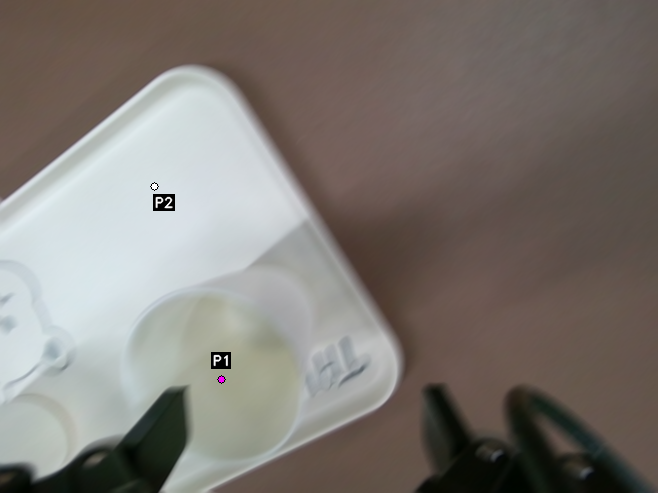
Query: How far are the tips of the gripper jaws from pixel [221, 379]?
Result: 6.2 cm.
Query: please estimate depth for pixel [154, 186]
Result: 23.3 cm.
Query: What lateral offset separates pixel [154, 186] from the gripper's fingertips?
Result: 9.2 cm to the left.
